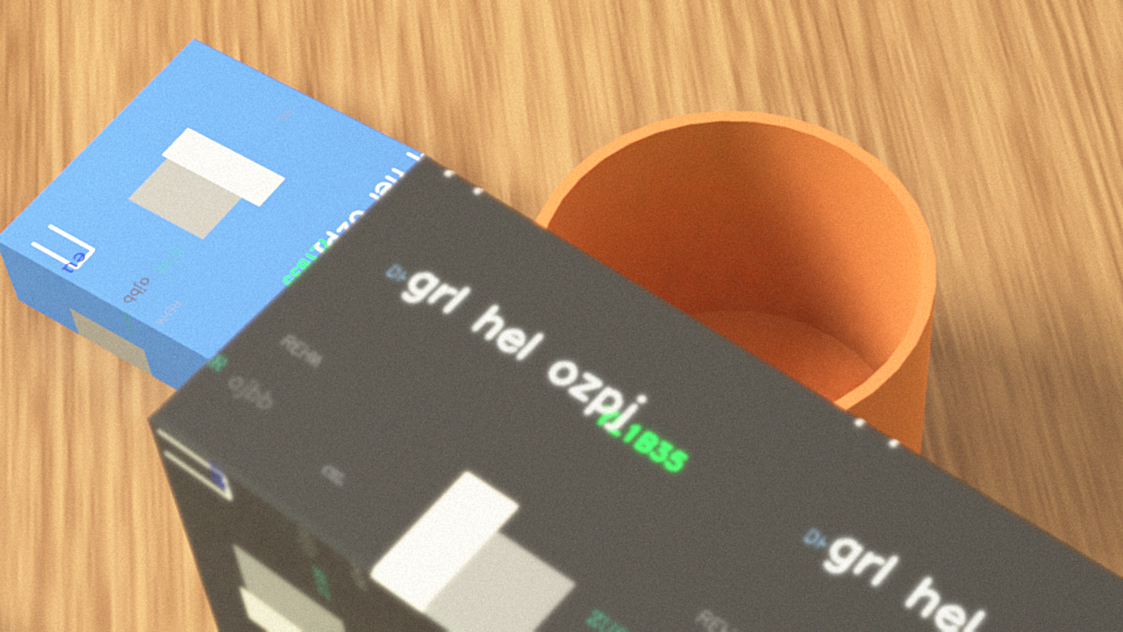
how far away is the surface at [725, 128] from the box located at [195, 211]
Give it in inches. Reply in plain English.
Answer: Around 5.7 inches, point to point.
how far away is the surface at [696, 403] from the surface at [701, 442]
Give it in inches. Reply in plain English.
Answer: Around 0.2 inches, point to point.
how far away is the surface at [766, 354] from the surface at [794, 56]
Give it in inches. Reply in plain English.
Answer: Around 4.1 inches, point to point.
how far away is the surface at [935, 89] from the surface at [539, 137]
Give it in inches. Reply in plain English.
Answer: Around 4.3 inches, point to point.
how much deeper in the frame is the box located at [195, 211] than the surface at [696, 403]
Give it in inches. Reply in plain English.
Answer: 14.1 inches, approximately.
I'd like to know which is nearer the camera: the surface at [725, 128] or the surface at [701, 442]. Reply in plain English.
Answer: Pretty sure it's the surface at [701, 442].
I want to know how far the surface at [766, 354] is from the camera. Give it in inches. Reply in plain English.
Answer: About 26.0 inches.
